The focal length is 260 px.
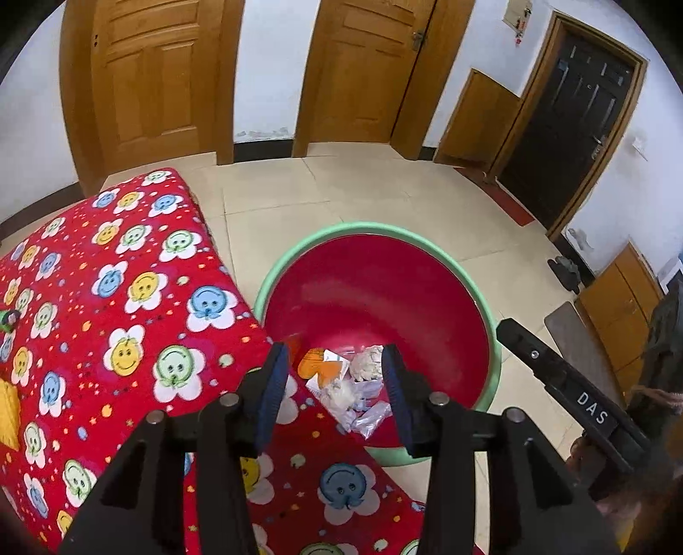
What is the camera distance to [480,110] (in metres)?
1.542

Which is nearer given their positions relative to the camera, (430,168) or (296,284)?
(296,284)

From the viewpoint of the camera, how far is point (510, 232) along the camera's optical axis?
1.511 metres

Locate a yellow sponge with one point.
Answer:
(9,410)

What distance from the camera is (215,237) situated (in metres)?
0.953

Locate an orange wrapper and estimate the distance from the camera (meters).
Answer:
(316, 367), 0.412 meters

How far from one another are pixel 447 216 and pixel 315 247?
1.344 metres

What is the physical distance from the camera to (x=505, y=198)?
73.87 inches

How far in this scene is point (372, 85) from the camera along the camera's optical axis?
4.650 ft

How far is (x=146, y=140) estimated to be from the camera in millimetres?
1058

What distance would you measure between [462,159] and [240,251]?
80.41 inches

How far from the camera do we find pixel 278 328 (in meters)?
0.294

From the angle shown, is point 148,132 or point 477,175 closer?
point 148,132

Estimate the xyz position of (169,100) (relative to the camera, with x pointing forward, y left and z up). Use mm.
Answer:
(957, 932, 1005)

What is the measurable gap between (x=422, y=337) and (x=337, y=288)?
0.468 feet

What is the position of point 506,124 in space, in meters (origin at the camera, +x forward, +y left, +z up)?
(1.712, -1.539, 1.454)

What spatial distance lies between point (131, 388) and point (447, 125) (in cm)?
220.4

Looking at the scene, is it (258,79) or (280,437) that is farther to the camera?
(258,79)

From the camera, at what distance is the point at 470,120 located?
1608 millimetres
